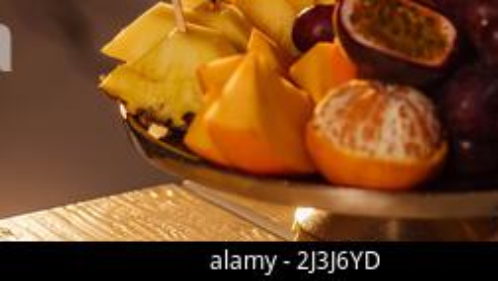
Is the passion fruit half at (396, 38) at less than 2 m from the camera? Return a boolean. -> True
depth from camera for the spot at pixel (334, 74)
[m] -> Roughly 1.121 m.
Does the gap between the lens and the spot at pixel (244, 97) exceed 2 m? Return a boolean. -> False
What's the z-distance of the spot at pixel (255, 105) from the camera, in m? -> Roughly 1.064 m.
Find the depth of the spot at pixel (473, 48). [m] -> Roughly 1.108 m.
